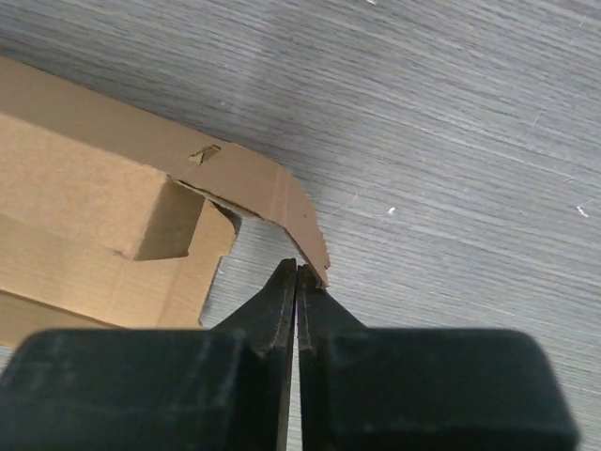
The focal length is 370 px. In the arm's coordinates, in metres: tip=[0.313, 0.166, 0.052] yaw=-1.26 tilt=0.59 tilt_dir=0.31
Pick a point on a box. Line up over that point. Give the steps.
Box: at (117, 194)
Going straight down, the gripper lands at: (296, 240)
Gap right in the image ≈ -0.045 m
Gap up in the image ≈ 0.040 m
Image right, in the arm's axes = (cos(yaw), sin(yaw)) = (cos(-1.26), sin(-1.26)) = (0.306, -0.952)
Image up, in the arm's axes = (-sin(yaw), cos(yaw)) = (0.952, 0.306)
Move = gap right × image right + gap up × image up = -0.045 × (0.306, -0.952) + 0.040 × (0.952, 0.306) = (0.024, 0.055) m
Goal = tip + move = (0.313, 0.166) + (0.024, 0.055) = (0.337, 0.221) m
Distance to move = √(0.024² + 0.055²) = 0.060 m
Already lined up (within 0.02 m)? 0.060 ≥ 0.02, so no
